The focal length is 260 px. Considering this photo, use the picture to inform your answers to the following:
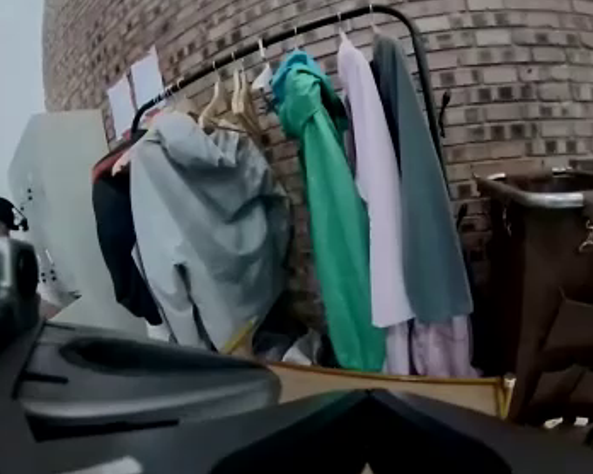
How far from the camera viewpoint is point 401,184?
43.0cm

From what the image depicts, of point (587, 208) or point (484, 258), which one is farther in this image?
point (484, 258)

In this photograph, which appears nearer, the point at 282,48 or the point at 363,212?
the point at 363,212

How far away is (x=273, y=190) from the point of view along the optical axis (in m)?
0.957

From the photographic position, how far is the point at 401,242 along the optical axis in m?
0.444

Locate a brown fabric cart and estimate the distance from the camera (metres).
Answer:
[564,273], 0.280 metres

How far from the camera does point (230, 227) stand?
0.879m

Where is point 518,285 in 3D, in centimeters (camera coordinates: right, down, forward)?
(42.2, 8.9, 36.5)

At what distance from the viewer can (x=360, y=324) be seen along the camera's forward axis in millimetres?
538

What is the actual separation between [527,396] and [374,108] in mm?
709

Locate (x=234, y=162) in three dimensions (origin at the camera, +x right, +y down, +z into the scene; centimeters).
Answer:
(-19.8, -23.0, 82.3)

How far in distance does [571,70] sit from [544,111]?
184 mm

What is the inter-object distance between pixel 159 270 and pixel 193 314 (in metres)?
0.163

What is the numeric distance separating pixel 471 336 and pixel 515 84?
791mm

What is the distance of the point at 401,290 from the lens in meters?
0.459

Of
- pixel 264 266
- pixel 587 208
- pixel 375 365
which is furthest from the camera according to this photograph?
pixel 264 266

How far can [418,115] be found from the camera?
1.159 feet

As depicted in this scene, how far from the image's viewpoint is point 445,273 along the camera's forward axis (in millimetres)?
390
